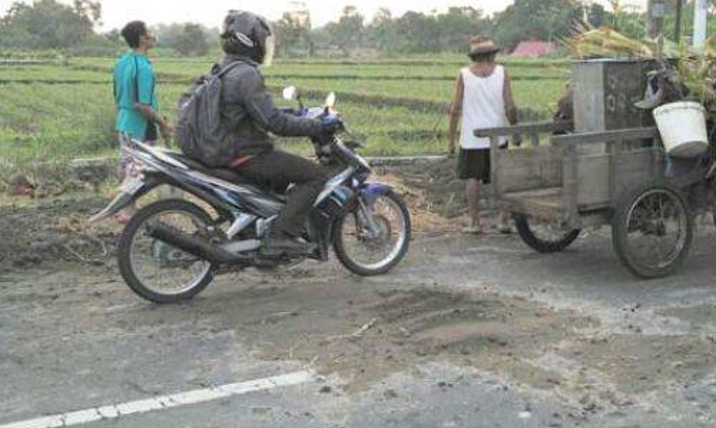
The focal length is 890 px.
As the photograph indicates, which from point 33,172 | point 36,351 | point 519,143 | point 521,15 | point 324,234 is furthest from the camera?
point 521,15

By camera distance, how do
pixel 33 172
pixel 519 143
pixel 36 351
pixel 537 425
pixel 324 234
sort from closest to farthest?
pixel 537 425, pixel 36 351, pixel 324 234, pixel 519 143, pixel 33 172

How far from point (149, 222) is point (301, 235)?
99cm

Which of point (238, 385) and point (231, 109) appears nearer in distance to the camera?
point (238, 385)

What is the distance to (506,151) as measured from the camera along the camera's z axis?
21.2 feet

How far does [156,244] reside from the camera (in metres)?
5.58

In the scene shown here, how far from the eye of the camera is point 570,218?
19.1 ft

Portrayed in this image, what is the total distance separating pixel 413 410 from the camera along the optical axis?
3915 millimetres

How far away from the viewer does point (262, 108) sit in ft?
18.0

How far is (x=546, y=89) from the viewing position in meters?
22.8

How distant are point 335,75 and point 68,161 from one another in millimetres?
22761

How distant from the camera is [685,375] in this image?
13.8 feet

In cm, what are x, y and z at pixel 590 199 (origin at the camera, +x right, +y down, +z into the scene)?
(157, -10, 590)

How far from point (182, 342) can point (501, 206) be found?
2637 mm

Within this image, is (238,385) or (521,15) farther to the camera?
(521,15)

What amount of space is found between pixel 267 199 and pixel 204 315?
2.82 ft

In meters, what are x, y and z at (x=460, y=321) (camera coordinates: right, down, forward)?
(0.59, 0.61, 5.06)

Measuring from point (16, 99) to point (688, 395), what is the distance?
68.6ft

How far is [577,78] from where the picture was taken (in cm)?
672

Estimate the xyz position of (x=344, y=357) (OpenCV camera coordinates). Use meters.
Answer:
(-0.07, 0.73, 4.58)

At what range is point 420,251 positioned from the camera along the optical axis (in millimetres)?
7040

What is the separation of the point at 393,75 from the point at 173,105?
47.2 ft

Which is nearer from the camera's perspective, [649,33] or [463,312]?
[463,312]
